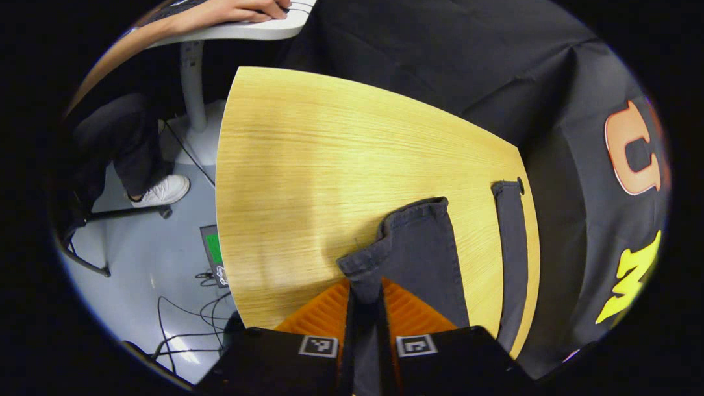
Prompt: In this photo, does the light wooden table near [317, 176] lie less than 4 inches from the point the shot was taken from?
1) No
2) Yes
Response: 1

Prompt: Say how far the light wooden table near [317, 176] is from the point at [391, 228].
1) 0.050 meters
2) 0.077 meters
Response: 2

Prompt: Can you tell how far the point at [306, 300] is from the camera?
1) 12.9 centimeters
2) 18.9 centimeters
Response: 1

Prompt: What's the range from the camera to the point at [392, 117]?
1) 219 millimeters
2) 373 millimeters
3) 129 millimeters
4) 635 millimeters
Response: 1

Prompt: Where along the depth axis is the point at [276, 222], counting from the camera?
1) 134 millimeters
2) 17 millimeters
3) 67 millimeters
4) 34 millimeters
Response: 1

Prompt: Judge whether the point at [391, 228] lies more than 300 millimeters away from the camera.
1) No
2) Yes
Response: 1

